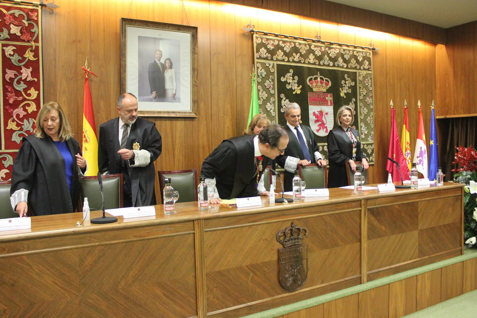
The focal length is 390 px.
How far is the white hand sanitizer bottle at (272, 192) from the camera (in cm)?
247.3
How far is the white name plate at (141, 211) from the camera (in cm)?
205.5
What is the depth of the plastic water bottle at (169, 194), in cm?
213.7
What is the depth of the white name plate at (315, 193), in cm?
275.0
